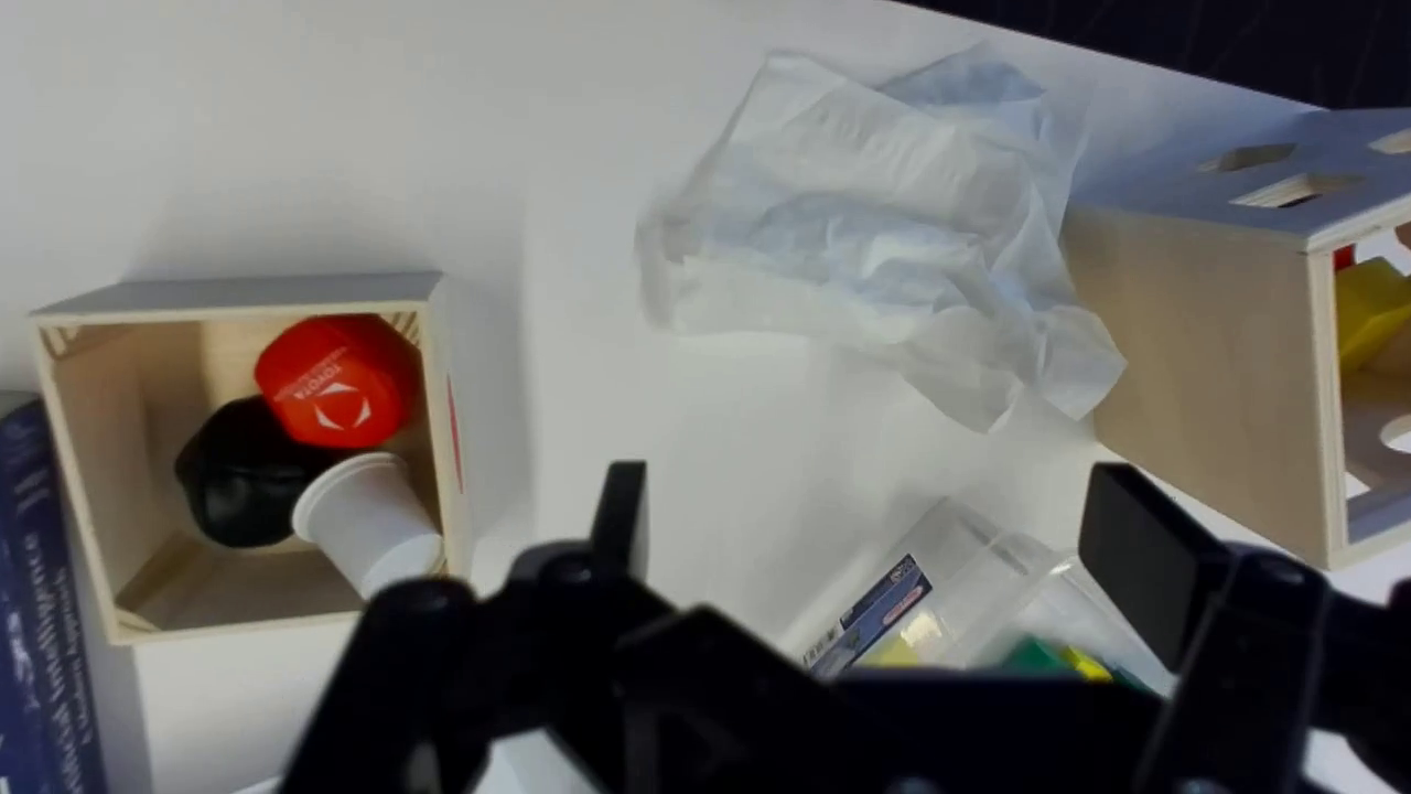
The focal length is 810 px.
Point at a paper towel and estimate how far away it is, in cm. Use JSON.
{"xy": [872, 233], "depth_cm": 37.4}
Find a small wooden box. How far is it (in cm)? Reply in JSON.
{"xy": [243, 300], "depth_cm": 30.9}
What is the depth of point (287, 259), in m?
0.34
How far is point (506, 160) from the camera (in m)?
0.35
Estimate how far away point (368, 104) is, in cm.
33.2
